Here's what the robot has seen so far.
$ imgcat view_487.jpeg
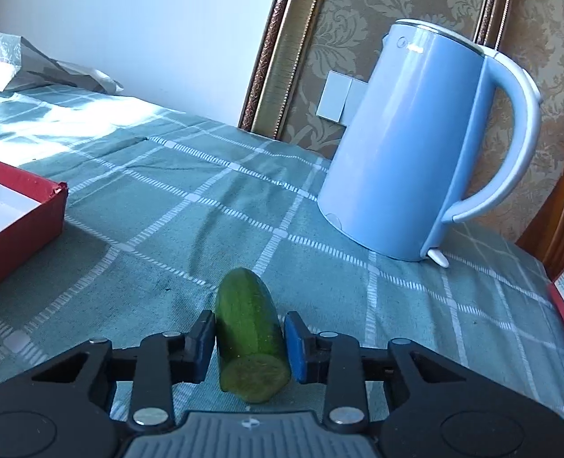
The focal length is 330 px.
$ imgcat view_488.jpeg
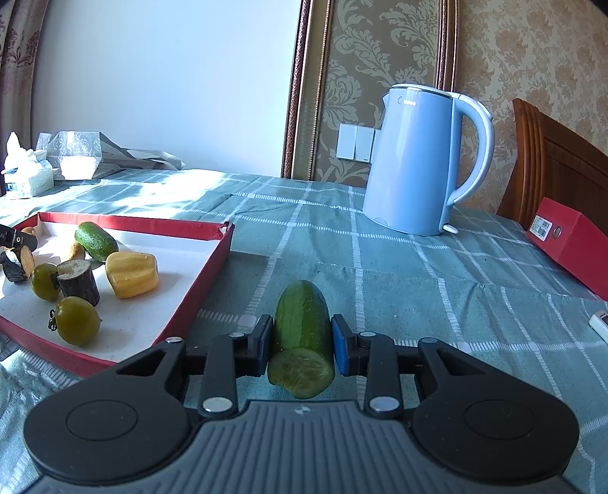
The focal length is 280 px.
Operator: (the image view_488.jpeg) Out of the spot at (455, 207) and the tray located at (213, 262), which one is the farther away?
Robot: The spot at (455, 207)
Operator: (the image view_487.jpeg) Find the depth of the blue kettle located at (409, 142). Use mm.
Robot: 290 mm
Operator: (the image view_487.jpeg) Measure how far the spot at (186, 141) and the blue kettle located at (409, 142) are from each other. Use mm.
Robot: 289 mm
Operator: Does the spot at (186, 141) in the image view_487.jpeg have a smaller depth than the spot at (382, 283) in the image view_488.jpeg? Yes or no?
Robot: No
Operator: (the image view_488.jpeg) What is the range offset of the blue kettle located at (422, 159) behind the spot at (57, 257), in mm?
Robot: 152 mm
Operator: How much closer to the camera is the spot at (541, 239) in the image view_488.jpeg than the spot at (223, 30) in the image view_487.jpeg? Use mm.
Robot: 171 mm
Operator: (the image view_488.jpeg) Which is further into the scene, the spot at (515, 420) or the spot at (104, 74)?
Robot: The spot at (104, 74)
